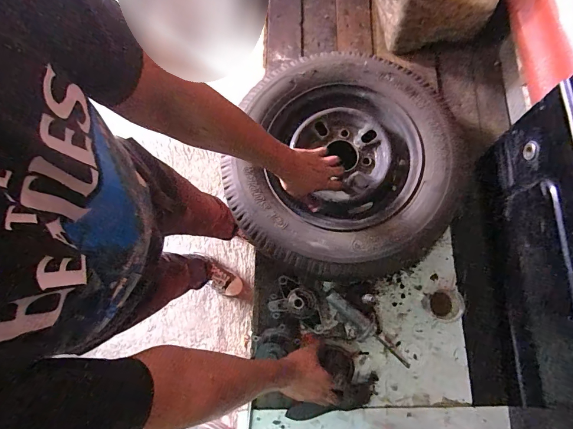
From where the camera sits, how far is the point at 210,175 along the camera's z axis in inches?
60.12

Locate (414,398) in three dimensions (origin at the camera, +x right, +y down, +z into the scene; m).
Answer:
(0.269, 0.386, 0.722)

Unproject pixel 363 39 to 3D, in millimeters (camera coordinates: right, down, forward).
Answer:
(208, -477, 933)

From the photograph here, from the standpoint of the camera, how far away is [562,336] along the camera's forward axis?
61.6 centimetres

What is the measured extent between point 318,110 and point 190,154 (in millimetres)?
941

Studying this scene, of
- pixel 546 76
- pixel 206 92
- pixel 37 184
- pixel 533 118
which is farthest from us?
pixel 546 76

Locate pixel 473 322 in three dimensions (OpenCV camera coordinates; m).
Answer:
(0.407, 0.236, 0.747)

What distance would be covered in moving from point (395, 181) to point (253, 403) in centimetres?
56.4

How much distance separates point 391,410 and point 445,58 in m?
0.873

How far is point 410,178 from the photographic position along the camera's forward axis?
71.6 centimetres

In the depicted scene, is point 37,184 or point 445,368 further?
point 445,368

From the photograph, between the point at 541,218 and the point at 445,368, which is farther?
the point at 445,368

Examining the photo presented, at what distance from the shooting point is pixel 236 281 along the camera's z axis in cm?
139.9

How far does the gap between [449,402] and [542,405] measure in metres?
0.160

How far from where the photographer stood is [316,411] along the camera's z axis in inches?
28.69

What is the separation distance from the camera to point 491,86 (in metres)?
0.863

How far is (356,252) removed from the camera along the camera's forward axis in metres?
0.660

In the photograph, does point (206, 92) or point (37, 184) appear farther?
point (206, 92)

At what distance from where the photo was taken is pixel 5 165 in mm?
246

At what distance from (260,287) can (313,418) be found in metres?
0.297

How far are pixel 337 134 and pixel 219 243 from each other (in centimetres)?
87.1

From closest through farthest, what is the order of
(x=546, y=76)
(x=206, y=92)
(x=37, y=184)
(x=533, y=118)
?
(x=37, y=184), (x=206, y=92), (x=533, y=118), (x=546, y=76)

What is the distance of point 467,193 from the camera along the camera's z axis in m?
0.738
